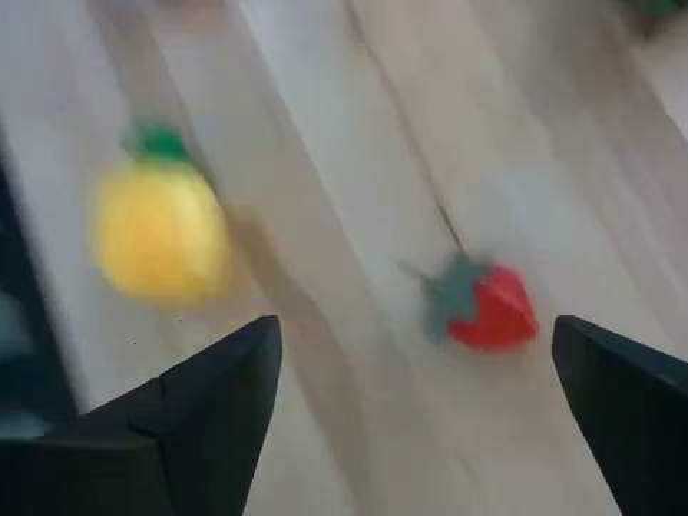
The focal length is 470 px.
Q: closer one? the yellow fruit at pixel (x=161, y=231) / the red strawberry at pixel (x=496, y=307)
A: the red strawberry
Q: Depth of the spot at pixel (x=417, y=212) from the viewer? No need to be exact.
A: about 7 inches
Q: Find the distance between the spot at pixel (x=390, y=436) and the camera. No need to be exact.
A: about 7 inches
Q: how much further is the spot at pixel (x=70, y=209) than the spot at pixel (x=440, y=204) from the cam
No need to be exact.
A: about 2 inches
